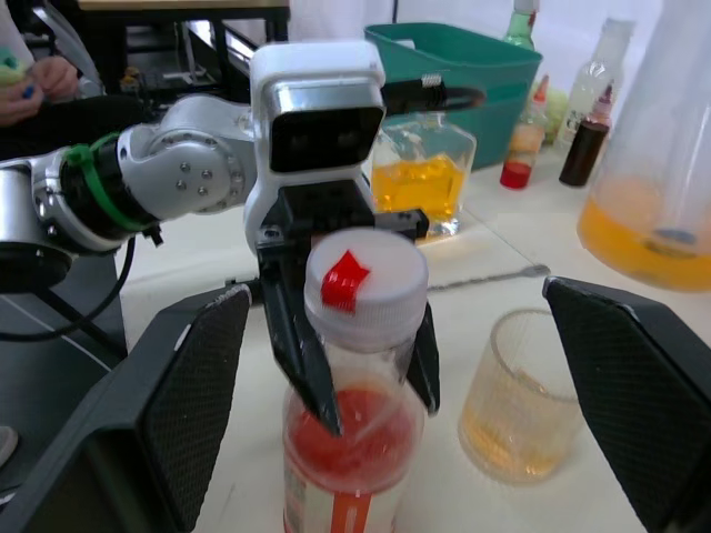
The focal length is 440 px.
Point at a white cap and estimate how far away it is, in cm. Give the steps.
Position in the image: (386, 315)
Endpoints: (304, 285), (425, 294)
Apparent size = sqrt((425 - 304)**2 + (294 - 285)**2) = 121 px
Actual size ~ 3.4 cm
Depth = focal length * actual size / apparent size = 440 * 3.4 / 121 = 12.4 cm
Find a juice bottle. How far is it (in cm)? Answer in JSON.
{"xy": [367, 274], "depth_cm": 12.0}
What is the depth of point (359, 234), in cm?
13.6
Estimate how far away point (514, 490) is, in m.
0.277
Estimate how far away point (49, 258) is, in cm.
26.5
